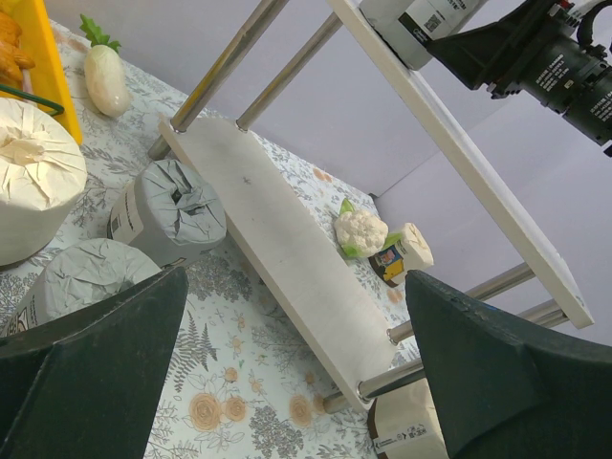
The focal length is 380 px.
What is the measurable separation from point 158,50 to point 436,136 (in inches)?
21.88

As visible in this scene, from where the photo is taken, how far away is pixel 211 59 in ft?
2.364

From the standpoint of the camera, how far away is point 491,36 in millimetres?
370

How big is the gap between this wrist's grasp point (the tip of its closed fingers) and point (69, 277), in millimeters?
207

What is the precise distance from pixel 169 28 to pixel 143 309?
693 mm

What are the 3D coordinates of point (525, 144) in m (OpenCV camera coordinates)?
(0.558, -0.216, 0.912)

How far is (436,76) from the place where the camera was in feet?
2.853

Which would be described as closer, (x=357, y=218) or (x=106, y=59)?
(x=106, y=59)

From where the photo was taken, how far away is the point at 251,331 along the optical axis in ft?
1.708

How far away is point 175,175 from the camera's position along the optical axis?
417mm

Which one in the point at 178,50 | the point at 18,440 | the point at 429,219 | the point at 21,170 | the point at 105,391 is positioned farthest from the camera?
the point at 429,219

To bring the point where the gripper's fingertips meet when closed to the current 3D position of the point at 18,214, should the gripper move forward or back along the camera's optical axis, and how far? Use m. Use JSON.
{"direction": "forward", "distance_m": 0.137}

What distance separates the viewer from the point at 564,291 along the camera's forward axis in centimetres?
35.3

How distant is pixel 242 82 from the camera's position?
0.773 metres

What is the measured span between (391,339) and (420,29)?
467mm

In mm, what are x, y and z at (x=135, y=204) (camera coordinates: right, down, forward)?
(-167, -29, 382)

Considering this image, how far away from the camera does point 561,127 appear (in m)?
0.864

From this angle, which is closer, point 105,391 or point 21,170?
point 105,391

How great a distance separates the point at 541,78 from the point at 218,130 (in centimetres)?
45.3

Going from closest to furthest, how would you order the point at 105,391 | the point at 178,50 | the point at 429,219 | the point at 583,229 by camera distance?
the point at 105,391, the point at 178,50, the point at 583,229, the point at 429,219

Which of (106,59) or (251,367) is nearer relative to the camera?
(251,367)

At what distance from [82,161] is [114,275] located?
4.74 inches

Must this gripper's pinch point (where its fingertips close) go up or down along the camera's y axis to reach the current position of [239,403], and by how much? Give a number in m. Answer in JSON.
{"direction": "down", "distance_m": 0.185}

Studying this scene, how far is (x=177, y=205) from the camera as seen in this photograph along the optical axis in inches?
16.22

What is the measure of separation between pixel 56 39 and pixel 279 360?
0.588 metres

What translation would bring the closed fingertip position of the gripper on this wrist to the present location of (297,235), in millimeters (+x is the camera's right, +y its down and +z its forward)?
(0, -14, 464)

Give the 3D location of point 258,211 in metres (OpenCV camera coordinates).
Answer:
(-0.061, -0.032, 0.573)
